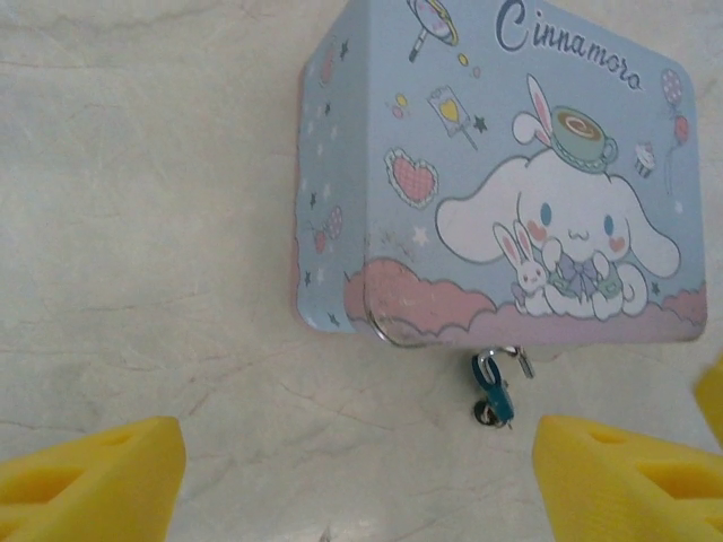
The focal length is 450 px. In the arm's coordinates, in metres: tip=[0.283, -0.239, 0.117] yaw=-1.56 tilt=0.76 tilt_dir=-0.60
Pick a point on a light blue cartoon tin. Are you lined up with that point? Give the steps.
Light blue cartoon tin: at (497, 169)
Where the gripper would land, going straight down: (242, 392)
Error right in the image ~ 0.063 m
Error up in the image ~ 0.076 m
Image right, in the arm's axes = (cos(yaw), sin(yaw)) = (cos(-1.56), sin(-1.56)) = (0.011, -1.000)
Image up, in the arm's axes = (-sin(yaw), cos(yaw)) = (1.000, 0.011)
Move = error right * image right + error up * image up = 0.063 * (0.011, -1.000) + 0.076 * (1.000, 0.011) = (0.077, -0.062) m
Goal = tip + move = (0.283, -0.239) + (0.077, -0.062) = (0.360, -0.301) m
Distance to move = sqrt(0.077**2 + (-0.062)**2) = 0.099 m
Lined up (within 0.02 m)? 0.099 >= 0.02, so no
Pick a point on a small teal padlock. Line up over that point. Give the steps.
Small teal padlock: at (495, 388)
Where the gripper would land, going straight down: (242, 392)
Error right in the image ~ 0.124 m
Error up in the image ~ -0.004 m
Image right, in the arm's axes = (cos(yaw), sin(yaw)) = (cos(-1.56), sin(-1.56)) = (0.011, -1.000)
Image up, in the arm's axes = (-sin(yaw), cos(yaw)) = (1.000, 0.011)
Move = error right * image right + error up * image up = 0.124 * (0.011, -1.000) + (-0.004) * (1.000, 0.011) = (-0.003, -0.124) m
Goal = tip + move = (0.283, -0.239) + (-0.003, -0.124) = (0.280, -0.363) m
Distance to move = sqrt((-0.003)**2 + (-0.124)**2) = 0.124 m
Lined up already (within 0.02 m)? 0.124 >= 0.02, so no
